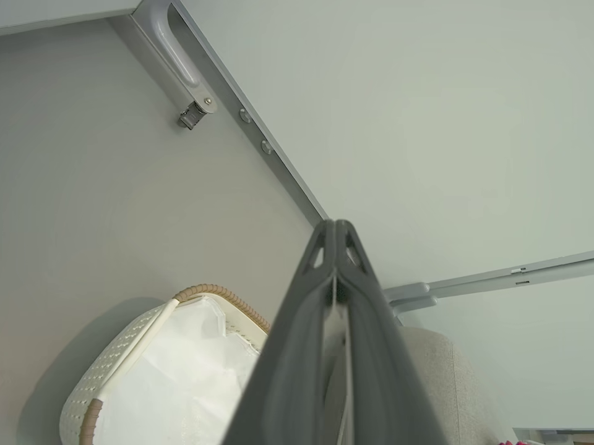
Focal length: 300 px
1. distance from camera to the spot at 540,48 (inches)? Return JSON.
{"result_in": 17.6}
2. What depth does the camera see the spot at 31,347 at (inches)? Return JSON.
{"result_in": 14.7}
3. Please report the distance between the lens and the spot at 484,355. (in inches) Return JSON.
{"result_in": 39.7}
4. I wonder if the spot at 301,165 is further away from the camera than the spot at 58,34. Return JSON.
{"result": true}
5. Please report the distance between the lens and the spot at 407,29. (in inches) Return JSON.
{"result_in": 19.8}
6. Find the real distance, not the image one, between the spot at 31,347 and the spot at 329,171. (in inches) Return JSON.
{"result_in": 23.9}
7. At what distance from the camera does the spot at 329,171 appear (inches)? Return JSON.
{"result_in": 29.2}
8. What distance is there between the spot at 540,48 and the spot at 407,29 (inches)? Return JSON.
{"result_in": 8.8}
